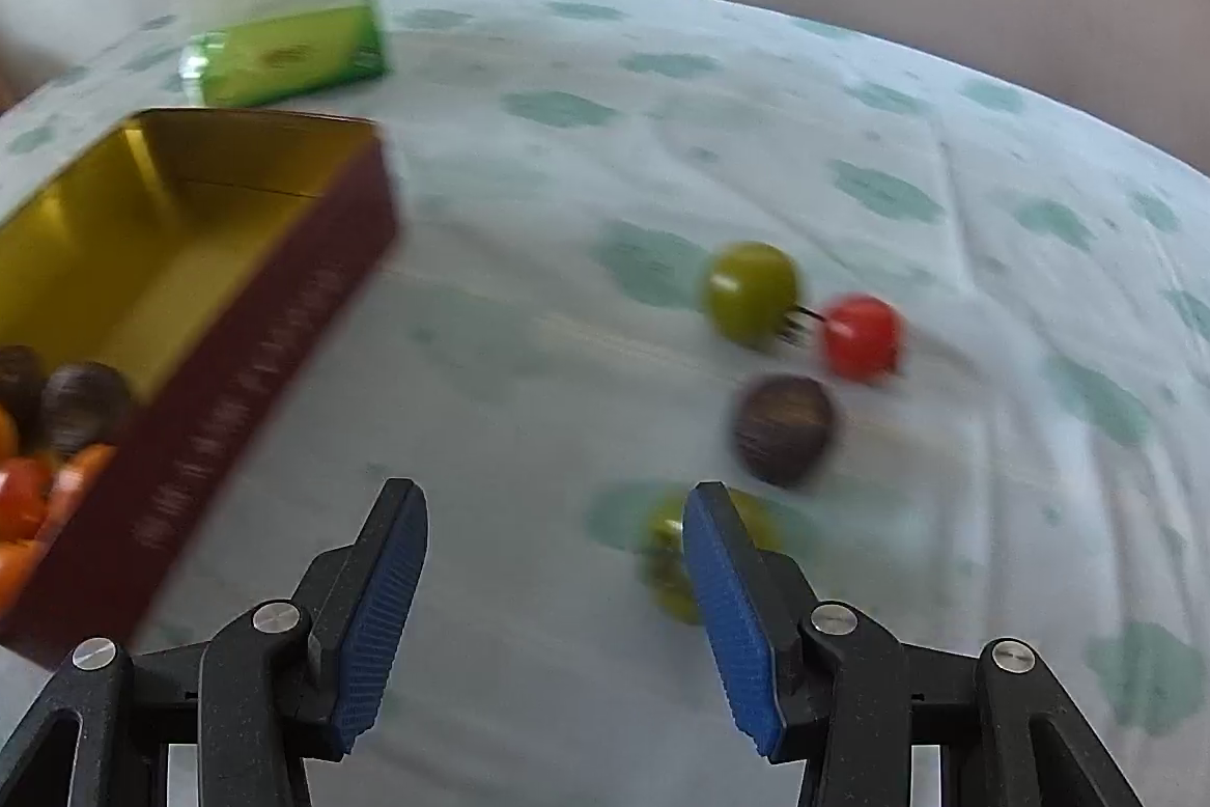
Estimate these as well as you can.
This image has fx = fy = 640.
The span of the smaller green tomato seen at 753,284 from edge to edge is 31 millimetres.
